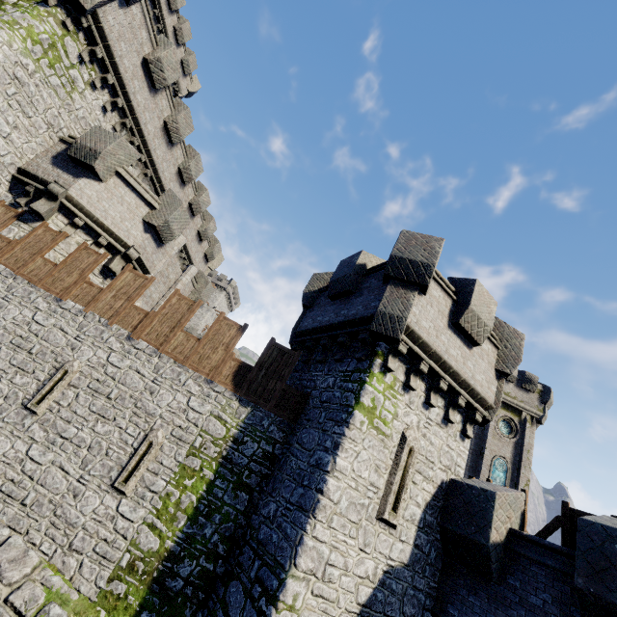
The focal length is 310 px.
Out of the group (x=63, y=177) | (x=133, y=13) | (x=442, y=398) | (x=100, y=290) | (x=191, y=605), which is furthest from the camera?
(x=133, y=13)

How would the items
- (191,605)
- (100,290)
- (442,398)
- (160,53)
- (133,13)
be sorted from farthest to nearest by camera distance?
(160,53) > (133,13) > (100,290) > (442,398) > (191,605)

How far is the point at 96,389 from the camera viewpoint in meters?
9.34

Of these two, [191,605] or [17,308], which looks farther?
[17,308]

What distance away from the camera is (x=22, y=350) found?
963cm

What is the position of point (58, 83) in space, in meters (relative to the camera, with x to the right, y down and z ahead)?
(-9.97, -8.97, 12.29)

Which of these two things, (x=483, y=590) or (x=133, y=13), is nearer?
(x=483, y=590)

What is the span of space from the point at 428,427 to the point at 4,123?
713 inches

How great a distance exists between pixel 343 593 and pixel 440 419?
5126 mm

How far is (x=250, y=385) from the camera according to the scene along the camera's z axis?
9.88 m

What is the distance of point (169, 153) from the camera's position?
61.6 feet

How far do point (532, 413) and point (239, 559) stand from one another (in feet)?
109

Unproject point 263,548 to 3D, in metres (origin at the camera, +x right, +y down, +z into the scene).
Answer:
(-1.05, 5.60, 7.21)

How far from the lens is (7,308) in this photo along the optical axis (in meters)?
10.2

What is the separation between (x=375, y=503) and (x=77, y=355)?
385 inches

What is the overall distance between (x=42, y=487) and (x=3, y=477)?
1.07 metres

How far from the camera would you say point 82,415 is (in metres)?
8.99

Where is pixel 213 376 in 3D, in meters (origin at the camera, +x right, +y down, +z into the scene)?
(-3.03, 2.17, 9.84)

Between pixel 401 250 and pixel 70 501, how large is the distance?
11.5 metres

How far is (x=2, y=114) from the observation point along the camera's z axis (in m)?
11.1

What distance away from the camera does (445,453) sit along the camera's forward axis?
939 cm

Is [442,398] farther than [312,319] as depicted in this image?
No

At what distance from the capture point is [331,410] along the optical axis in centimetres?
858
